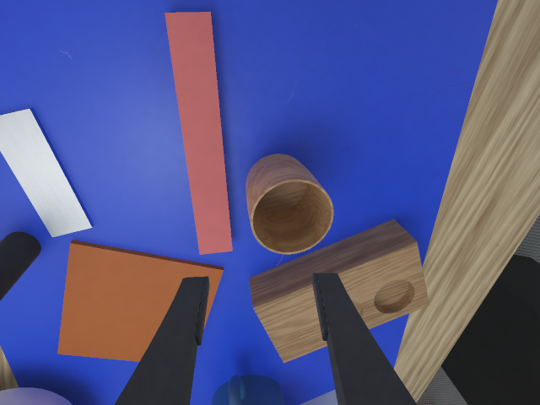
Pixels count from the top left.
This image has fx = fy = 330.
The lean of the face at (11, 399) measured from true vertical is 23 degrees.
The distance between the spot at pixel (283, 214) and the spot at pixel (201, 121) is 8.5 cm.
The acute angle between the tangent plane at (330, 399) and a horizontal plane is 90 degrees.
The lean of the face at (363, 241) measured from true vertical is 0 degrees.
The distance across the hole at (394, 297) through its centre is 3.3 cm.
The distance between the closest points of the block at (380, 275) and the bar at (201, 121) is 3.7 cm.
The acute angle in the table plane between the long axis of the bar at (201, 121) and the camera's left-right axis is 88 degrees.
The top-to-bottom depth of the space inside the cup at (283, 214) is 4.9 cm.
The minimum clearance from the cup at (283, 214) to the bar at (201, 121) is 1.2 cm.
